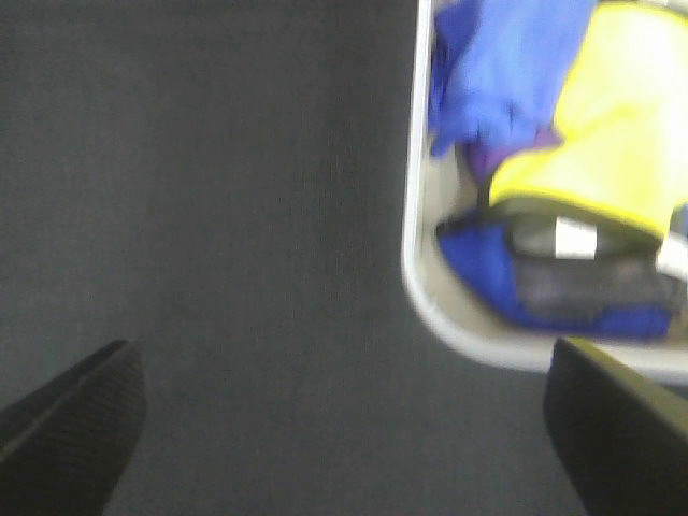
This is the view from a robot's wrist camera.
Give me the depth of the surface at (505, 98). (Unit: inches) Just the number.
14.4
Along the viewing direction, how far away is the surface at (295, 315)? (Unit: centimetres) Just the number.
44.9
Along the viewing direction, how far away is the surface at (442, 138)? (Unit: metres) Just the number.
0.396
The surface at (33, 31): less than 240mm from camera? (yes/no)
No.
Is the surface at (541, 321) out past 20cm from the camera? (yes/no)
Yes.
